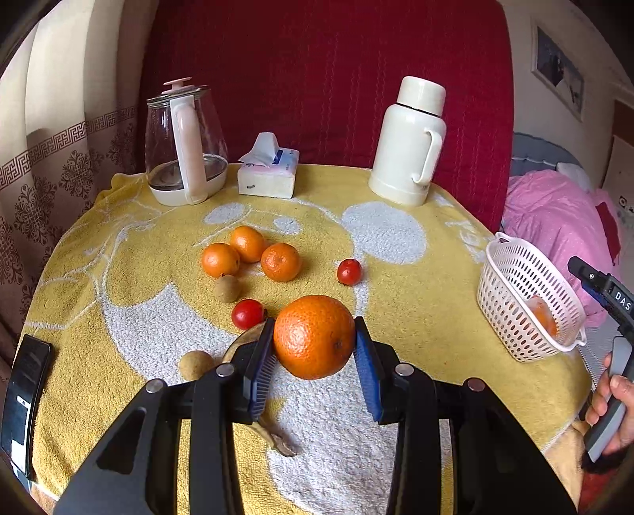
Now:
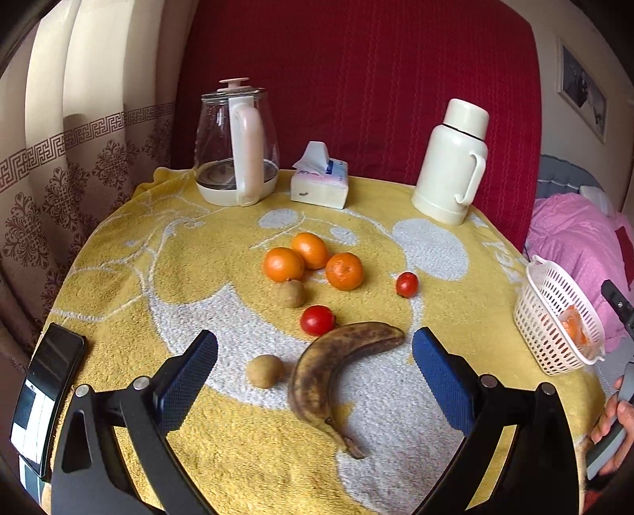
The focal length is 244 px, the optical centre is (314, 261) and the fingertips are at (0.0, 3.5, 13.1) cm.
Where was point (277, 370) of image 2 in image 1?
[204, 365]
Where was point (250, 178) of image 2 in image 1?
[192, 177]
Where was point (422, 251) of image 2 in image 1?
[372, 235]
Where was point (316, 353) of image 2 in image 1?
[238, 348]
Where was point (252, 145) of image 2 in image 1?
[191, 145]
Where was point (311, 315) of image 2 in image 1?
[241, 309]
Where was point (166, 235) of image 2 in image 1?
[118, 241]
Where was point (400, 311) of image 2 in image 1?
[342, 300]
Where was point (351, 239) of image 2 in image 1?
[294, 228]
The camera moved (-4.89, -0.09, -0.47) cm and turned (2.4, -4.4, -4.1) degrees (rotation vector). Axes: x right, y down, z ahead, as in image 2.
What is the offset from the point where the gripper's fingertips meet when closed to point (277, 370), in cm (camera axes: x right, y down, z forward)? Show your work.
In image 1: (204, 365)
Lens distortion: too large to triangulate
Depth by eye ≈ 16.6 cm
Right of the camera ≈ -2.8 cm
Down from the camera ≈ 8.1 cm
Offset = (right, down, depth) - fingertips = (-2.8, 8.1, 16.6) - (0.0, 3.5, 13.1) = (-2.8, 4.6, 3.5) cm
Would closing now pinch that exact spot? no
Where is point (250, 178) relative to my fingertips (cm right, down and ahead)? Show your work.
In image 1: (192, 177)
Lens distortion: too large to triangulate
Depth by eye ≈ 30.8 cm
Right of the camera ≈ -8.6 cm
Down from the camera ≈ -11.3 cm
Offset = (right, down, depth) - fingertips = (-8.6, -11.3, 30.8) - (0.0, 3.5, 13.1) = (-8.6, -14.8, 17.7) cm
Would closing now pinch that exact spot? no
